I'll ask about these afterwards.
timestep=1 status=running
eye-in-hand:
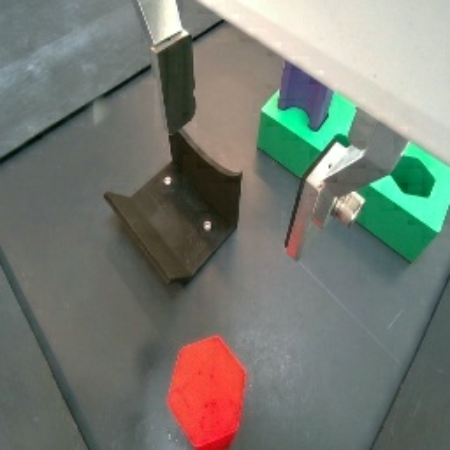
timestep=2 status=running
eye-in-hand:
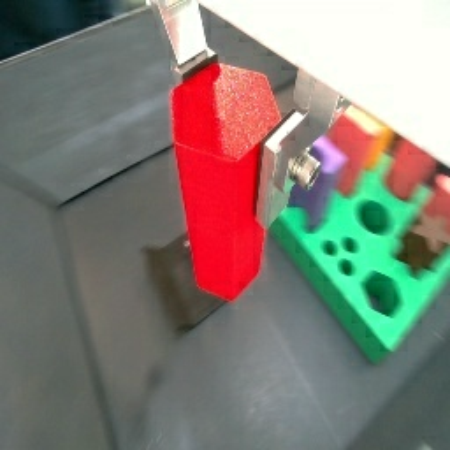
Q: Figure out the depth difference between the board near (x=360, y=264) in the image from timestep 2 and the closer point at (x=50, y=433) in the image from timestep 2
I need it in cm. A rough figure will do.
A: 9 cm
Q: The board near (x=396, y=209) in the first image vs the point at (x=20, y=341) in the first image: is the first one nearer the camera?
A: no
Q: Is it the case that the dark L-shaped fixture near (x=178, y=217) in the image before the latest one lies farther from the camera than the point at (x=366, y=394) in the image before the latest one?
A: yes
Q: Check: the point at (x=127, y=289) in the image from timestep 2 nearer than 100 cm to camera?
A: yes
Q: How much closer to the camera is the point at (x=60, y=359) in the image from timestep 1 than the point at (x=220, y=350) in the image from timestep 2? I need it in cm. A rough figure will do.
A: 13 cm
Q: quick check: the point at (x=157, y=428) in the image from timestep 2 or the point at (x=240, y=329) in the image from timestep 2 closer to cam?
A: the point at (x=157, y=428) in the image from timestep 2
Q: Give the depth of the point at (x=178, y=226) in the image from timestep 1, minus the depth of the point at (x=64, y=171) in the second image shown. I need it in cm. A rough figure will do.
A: -19 cm
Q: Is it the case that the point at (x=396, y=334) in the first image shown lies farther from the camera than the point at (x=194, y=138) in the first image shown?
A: no
